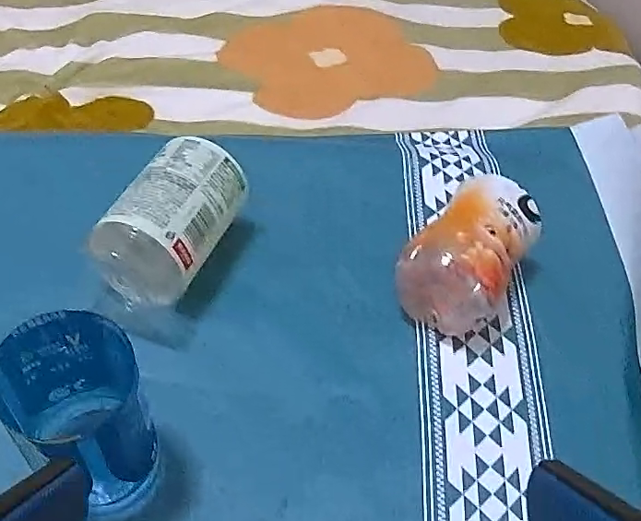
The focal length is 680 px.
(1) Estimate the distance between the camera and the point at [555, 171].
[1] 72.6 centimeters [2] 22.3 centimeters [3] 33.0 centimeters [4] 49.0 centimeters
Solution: 4
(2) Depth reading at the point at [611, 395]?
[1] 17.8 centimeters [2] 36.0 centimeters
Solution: 2
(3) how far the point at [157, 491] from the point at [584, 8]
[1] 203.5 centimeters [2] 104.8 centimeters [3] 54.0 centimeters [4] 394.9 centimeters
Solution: 2
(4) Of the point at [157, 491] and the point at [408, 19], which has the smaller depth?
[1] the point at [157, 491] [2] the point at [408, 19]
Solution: 1
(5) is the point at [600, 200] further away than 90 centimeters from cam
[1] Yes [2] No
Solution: 2
